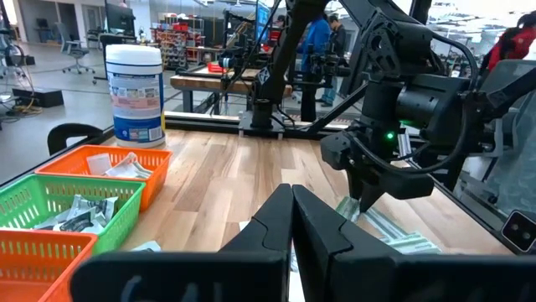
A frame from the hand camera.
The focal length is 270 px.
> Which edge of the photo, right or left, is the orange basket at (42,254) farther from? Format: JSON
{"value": "right"}
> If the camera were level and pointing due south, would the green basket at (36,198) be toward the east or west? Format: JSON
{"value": "east"}
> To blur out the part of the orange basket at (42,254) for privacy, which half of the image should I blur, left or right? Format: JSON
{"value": "left"}
